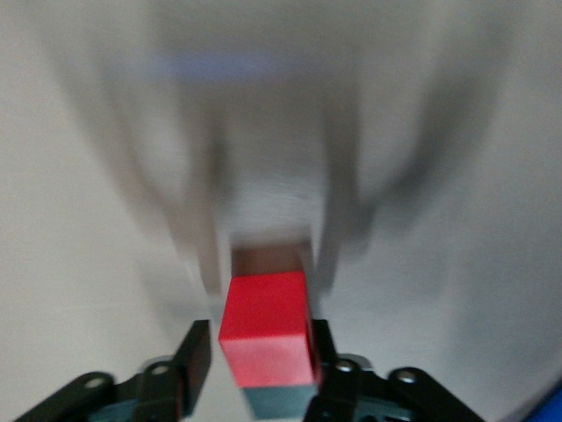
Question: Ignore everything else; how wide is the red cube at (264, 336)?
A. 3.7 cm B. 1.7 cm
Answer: A

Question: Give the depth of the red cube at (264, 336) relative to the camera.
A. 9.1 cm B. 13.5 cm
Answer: B

